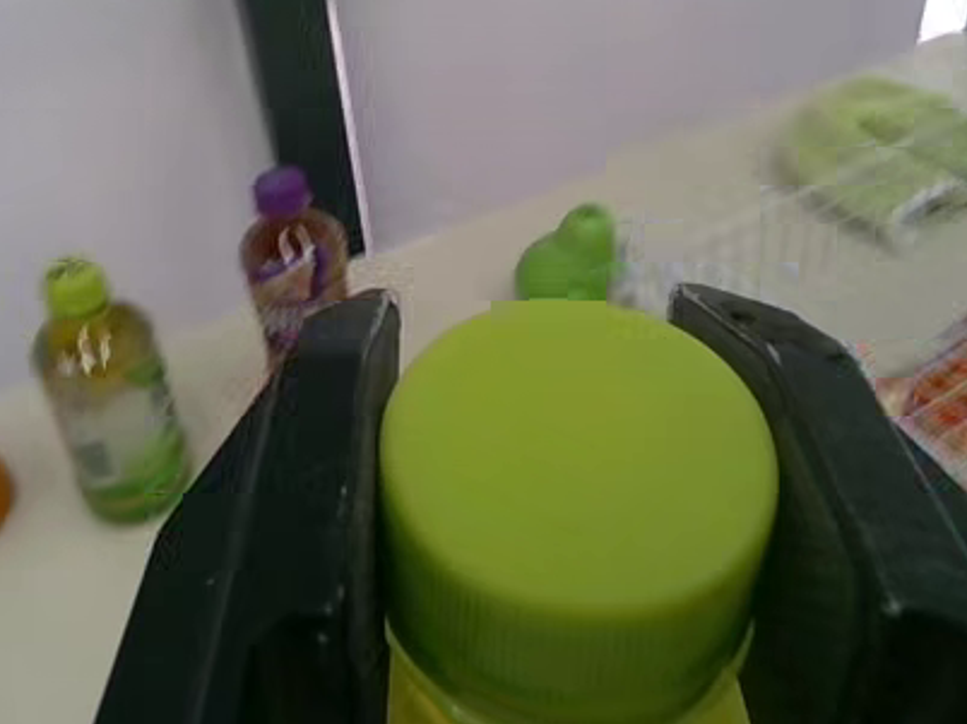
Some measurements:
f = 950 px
From the lens, the small green tea bottle is about 47 cm away.
Width-wise, the small green tea bottle comes in at 6 cm.
